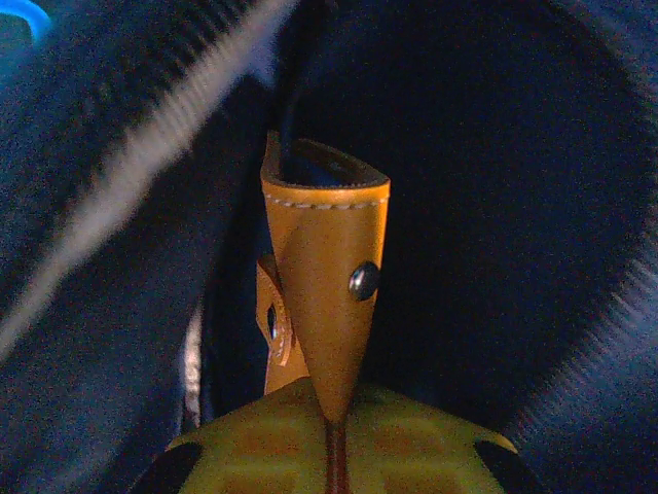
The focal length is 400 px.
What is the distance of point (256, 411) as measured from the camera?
0.242 feet

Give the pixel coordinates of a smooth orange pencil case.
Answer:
(323,298)

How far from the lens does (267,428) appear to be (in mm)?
69

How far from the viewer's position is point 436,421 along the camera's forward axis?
0.228 ft

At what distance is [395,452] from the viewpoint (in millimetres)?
60

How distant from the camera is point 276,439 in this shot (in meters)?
0.064

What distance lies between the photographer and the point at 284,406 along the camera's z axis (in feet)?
0.248

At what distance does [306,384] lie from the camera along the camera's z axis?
8.6 centimetres

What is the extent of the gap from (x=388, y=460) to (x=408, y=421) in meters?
0.013

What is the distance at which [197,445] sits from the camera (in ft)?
0.207

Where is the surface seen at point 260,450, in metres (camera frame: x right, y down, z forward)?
(-0.011, 0.031, 0.062)

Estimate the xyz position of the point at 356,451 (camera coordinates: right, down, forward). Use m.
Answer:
(0.004, 0.030, 0.061)

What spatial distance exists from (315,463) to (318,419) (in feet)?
0.042
